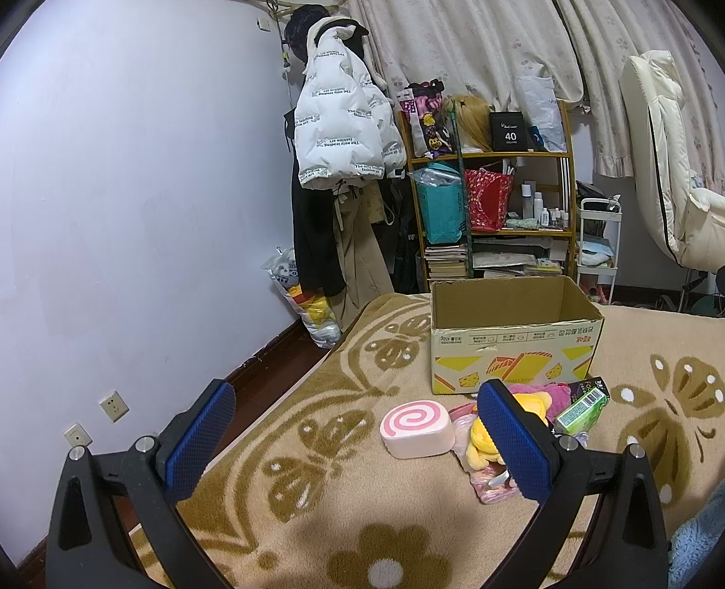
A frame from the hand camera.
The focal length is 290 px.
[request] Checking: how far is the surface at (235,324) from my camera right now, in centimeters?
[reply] 113.0 centimeters
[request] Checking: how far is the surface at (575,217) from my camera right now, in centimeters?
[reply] 88.3 centimeters
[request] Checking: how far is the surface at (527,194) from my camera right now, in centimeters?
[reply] 101.6 centimeters
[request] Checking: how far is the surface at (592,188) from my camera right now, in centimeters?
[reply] 81.1 centimeters
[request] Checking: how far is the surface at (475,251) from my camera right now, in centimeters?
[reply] 119.1 centimeters
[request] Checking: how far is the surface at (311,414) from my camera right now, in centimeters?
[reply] 40.6 centimeters
